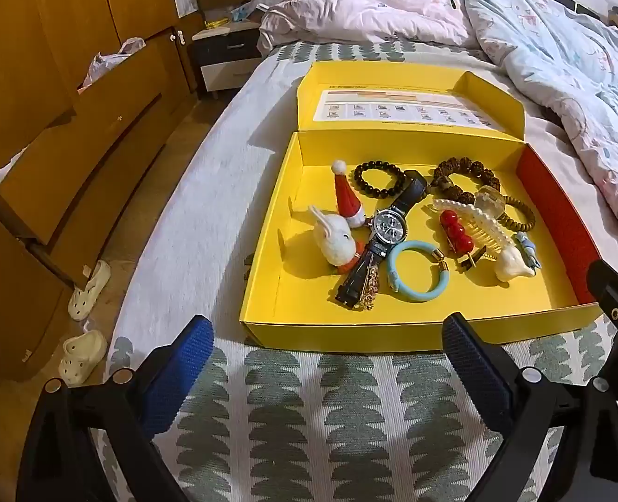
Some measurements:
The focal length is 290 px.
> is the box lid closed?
No, the lid is open.
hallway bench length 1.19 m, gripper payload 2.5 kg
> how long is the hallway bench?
The hallway bench is 1.19 m long.
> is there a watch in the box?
Yes, there's a watch in the box.
> What is the distance between the camera and the red bead stick at pixel column 456, row 231?
10.1 inches
> I want to know how far the white bunny at pixel column 335, row 238 is from the camera.
9.4 inches
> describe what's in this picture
An open yellow box on a bed holds bracelets, a watch, a white bunny figure and other trinkets, with gripper fingers in front and wooden furniture to the left.
> The open yellow box at pixel column 302, row 333 and the point at column 215, row 278: which is further from the camera?
The point at column 215, row 278
> What distance is the point at column 465, row 282 from the camera at?
9.4 inches
